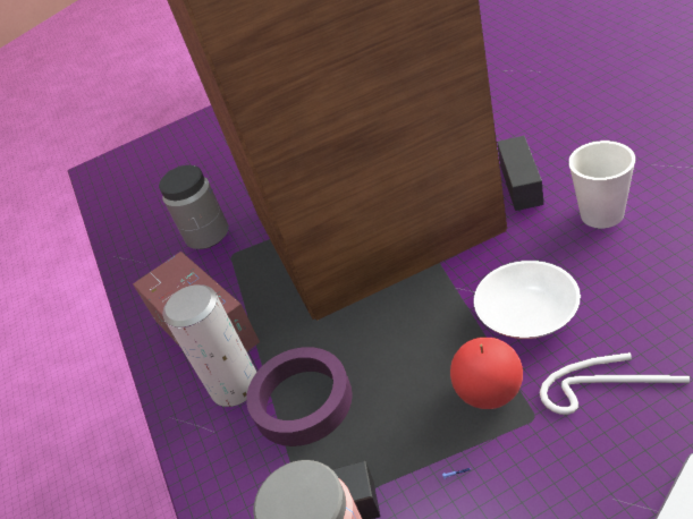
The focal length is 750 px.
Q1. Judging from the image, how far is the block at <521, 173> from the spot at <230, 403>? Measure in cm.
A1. 41.8 cm

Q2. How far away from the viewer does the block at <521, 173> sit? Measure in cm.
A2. 86.9 cm

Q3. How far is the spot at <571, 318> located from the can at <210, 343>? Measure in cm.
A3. 35.6 cm

